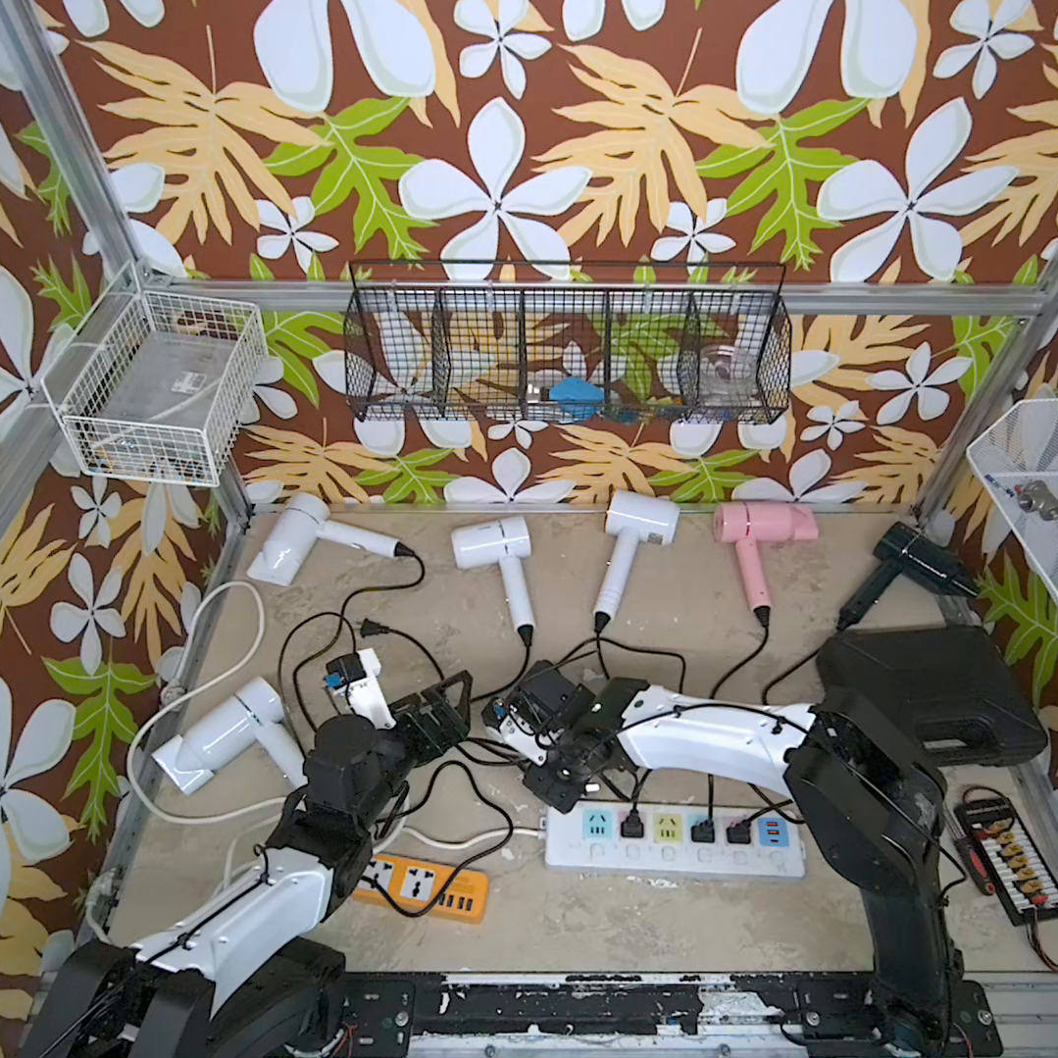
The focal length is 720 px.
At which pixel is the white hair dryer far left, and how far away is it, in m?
(302, 521), 1.142 m
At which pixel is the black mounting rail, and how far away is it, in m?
(838, 1018), 0.756 m
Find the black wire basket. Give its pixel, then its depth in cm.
(441, 342), 98.3 cm
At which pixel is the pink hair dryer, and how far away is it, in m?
(744, 525), 1.136 m
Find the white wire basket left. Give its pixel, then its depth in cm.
(161, 390), 86.5 cm
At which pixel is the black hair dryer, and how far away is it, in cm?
(910, 551), 110.9 cm
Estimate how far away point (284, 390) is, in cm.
108.8
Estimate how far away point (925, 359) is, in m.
1.048
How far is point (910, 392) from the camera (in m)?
1.097
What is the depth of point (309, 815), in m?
0.677
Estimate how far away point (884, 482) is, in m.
1.237
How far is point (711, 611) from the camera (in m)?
1.099
